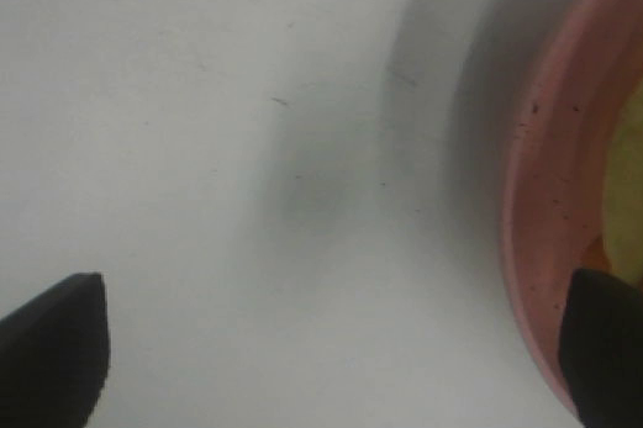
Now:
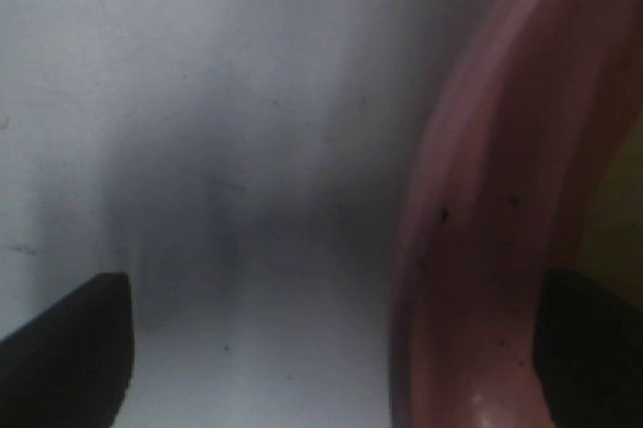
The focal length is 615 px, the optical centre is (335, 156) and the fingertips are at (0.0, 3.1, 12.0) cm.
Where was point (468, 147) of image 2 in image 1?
[555, 70]
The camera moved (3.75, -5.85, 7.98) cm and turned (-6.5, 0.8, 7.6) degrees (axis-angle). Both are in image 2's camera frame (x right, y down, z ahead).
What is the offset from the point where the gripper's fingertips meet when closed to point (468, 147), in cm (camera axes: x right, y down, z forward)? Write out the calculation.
Match in image 1: (555, 70)
Lens distortion: small
With the camera's turn undone = (555, 70) rotated by (6.5, -0.8, -7.6) degrees = (533, -31)
Disparity in y = -31 - 147 = -178 px
Pixels from centre = -31 - 156 = -187 px
Depth = (focal length * move down - pixels from centre * move ahead) / disparity = (615 * (-5.85) - (-187) * 7.98) / (-178) = (-3597.75 - (-1492.26)) / (-178) = -2105.49 / (-178) = 11.8 cm
Right of the camera = (x - centre x) * depth / focal length = (468 - 335) * 11.8 / 615 = 2.6 cm
Down from the camera = (y - centre y) * depth / focal length = (147 - 156) * 11.8 / 615 = -0.2 cm
Offset = (right, down, depth) - fingertips = (2.6, -0.2, 11.8) - (0.0, 3.1, 12.0) = (2.6, -3.3, -0.2) cm
Between the fingers? no
